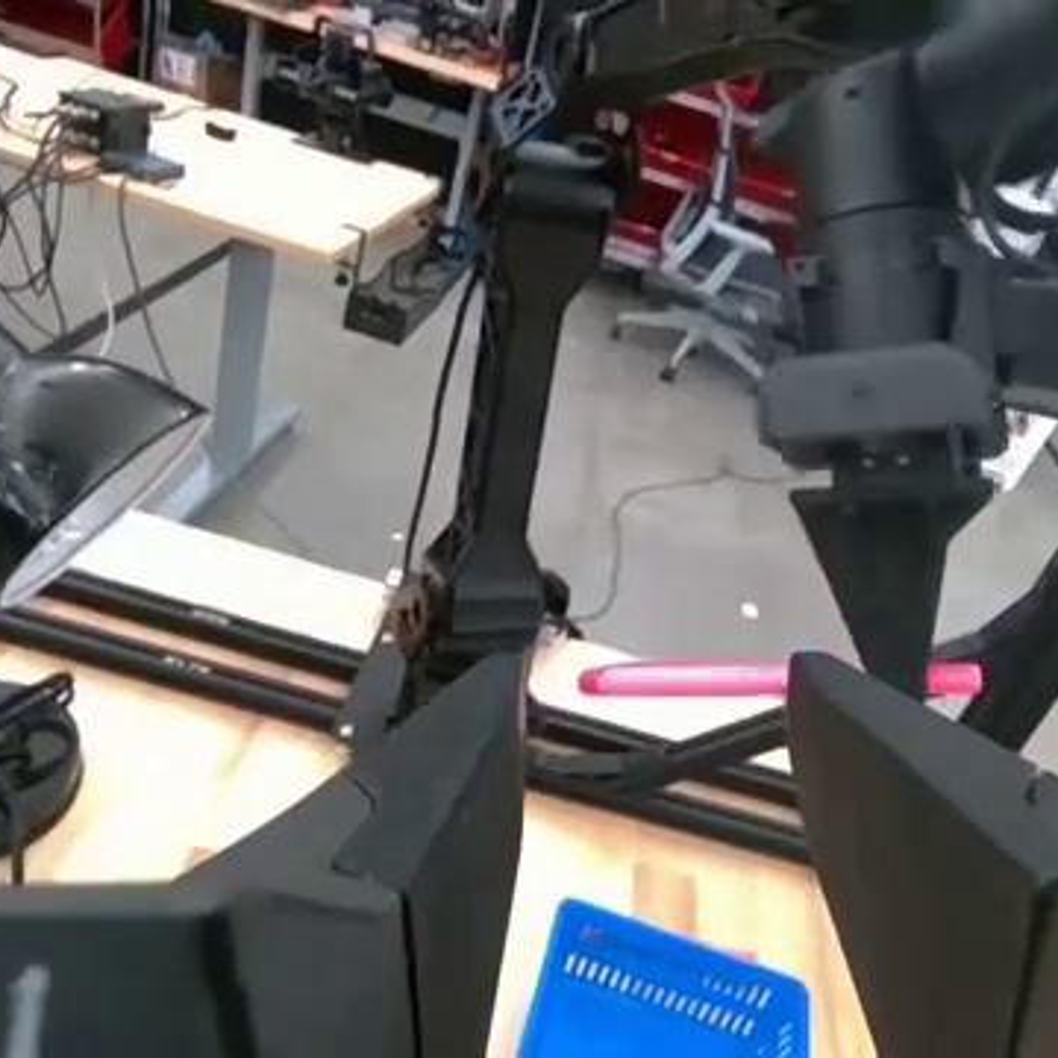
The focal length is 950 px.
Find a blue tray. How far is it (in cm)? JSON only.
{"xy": [671, 988], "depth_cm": 55.7}
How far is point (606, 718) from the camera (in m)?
0.770
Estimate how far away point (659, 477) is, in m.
3.143
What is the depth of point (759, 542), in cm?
296.8
